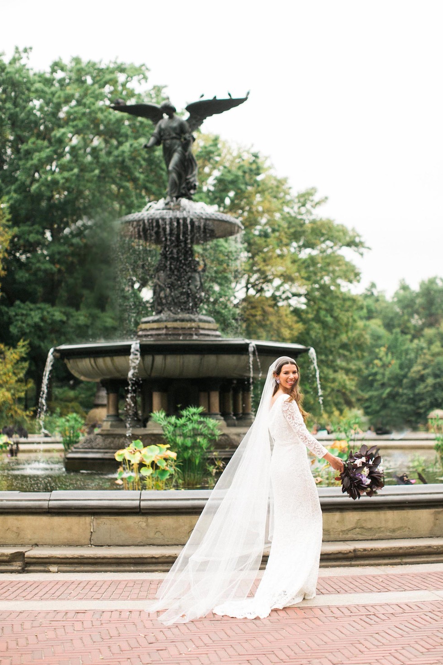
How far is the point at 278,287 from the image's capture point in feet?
109

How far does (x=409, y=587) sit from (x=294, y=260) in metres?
28.7

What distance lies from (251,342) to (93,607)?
6872 mm

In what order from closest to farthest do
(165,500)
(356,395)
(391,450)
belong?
(165,500) < (391,450) < (356,395)

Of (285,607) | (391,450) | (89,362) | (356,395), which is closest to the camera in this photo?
(285,607)

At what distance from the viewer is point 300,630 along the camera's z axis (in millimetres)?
4958

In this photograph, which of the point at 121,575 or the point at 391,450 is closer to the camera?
the point at 121,575

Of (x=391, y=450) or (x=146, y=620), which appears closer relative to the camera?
(x=146, y=620)

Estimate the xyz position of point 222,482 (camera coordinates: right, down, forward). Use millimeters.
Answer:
(8, 1239, 6170)

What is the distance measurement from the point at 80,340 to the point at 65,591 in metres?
25.8

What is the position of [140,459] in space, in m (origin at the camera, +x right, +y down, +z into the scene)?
(-0.86, 1.35, 7.95)

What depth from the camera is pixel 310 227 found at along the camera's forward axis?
118 feet

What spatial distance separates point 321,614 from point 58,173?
2697cm

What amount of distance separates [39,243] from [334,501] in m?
27.6

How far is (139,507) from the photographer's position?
6.70 m

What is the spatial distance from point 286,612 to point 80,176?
90.1 ft

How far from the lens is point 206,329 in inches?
535

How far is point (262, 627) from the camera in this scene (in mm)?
5040

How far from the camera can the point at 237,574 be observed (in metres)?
5.76

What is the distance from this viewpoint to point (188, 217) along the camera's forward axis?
13.7 m

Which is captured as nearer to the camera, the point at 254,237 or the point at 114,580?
the point at 114,580

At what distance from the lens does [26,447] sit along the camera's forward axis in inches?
653

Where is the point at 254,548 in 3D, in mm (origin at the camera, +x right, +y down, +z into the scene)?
(260, 1697, 5876)
